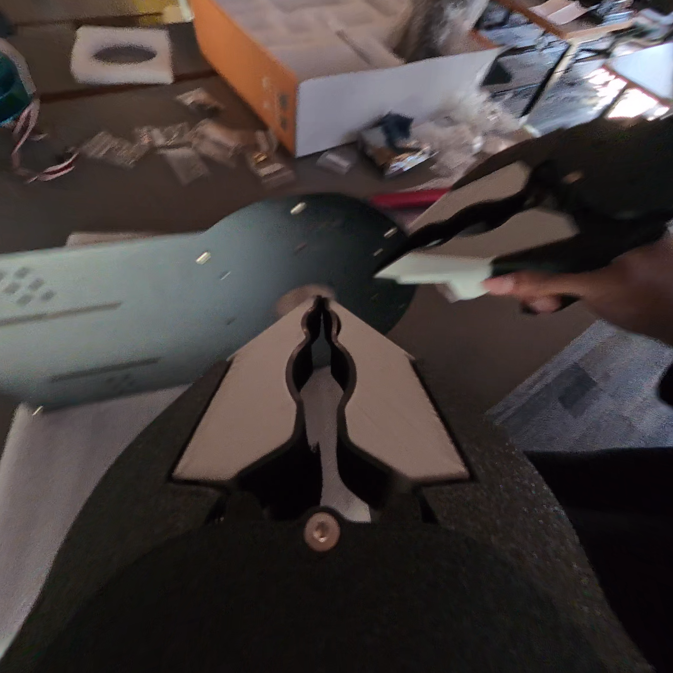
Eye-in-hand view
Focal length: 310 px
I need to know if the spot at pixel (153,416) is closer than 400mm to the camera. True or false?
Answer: True.
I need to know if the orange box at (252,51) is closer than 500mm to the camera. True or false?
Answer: True.
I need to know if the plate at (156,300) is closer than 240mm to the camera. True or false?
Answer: True.
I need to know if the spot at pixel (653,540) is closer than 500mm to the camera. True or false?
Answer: True.
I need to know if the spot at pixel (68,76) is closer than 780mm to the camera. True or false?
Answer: True.
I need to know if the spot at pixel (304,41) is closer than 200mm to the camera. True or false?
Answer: False.
